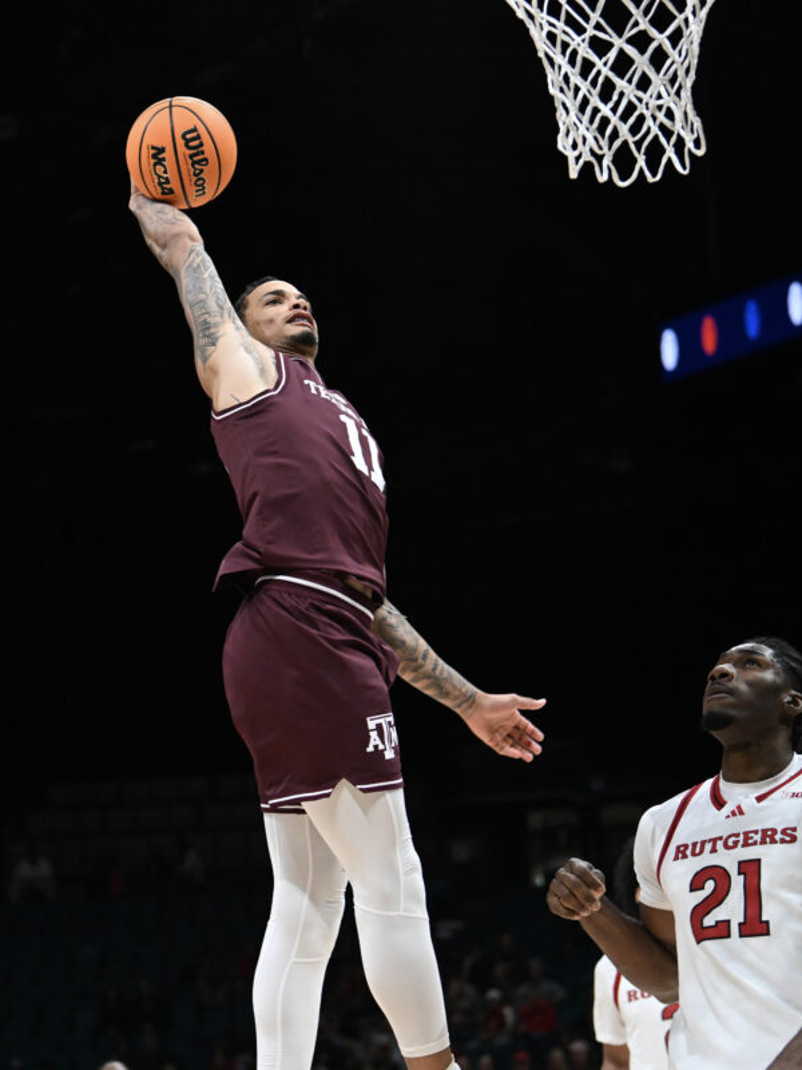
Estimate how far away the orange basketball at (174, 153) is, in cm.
492.2
